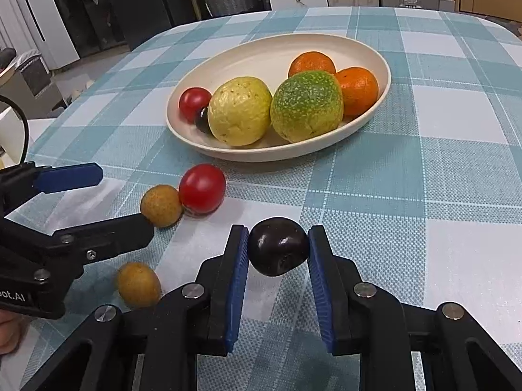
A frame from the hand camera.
I'm wondering whether the red tomato located at <203, 184> is less wide than 10 mm.
(A) Yes
(B) No
Answer: (B)
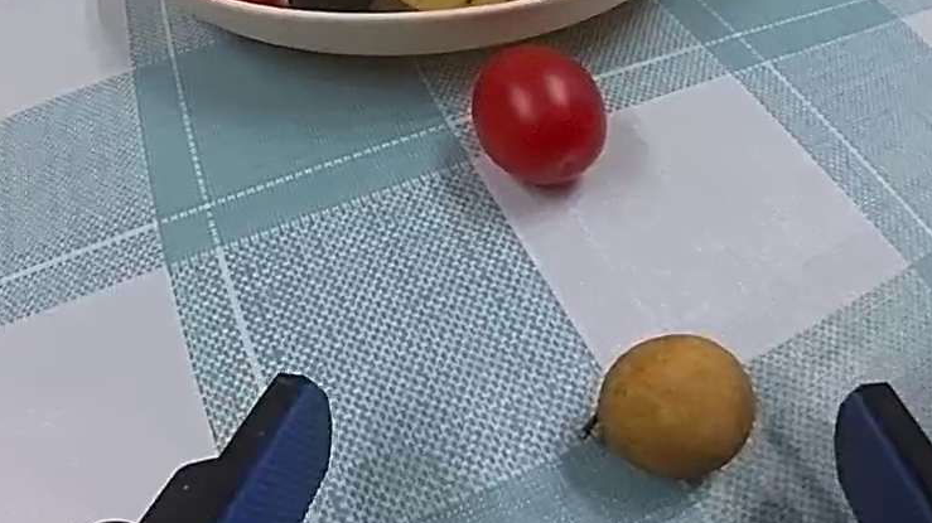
I'm wondering whether the small brown fruit located at <674, 415> is less wide than 10 mm.
(A) Yes
(B) No
Answer: (B)
